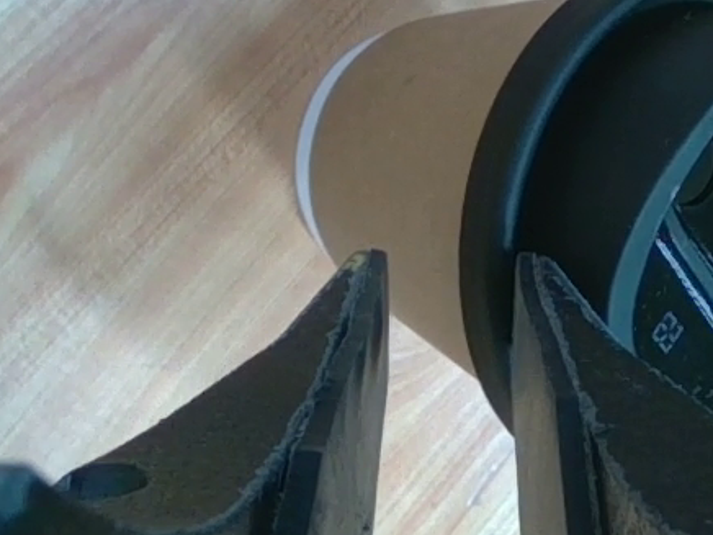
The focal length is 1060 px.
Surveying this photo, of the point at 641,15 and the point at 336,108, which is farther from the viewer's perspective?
the point at 336,108

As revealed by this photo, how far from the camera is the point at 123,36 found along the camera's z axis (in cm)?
20.8

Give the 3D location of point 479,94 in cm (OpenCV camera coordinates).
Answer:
(1.9, -2.7, 16.2)

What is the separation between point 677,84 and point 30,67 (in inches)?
4.75

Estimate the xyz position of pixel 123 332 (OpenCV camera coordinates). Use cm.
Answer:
(-4.6, 1.2, 22.2)

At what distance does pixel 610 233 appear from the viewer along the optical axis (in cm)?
14.2

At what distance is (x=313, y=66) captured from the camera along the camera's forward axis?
229mm

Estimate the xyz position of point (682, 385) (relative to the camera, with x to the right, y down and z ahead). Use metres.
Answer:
(0.049, 0.017, 0.157)

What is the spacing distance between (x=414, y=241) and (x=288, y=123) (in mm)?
66

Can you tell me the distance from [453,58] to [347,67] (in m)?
0.047

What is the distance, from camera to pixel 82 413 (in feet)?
0.729

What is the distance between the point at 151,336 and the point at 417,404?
7.1 centimetres

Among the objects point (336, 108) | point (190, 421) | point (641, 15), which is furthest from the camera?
point (336, 108)

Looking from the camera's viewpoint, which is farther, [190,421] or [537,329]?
[537,329]

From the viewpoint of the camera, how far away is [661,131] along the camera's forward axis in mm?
143

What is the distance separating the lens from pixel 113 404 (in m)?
0.225

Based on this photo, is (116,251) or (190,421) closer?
(190,421)

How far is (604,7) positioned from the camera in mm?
152

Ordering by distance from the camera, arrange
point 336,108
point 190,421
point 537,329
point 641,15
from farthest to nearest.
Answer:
point 336,108, point 641,15, point 537,329, point 190,421

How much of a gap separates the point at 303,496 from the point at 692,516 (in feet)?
0.084

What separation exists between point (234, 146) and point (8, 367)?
6.1 cm

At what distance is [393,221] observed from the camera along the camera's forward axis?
183 millimetres

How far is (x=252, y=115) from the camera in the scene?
225 millimetres
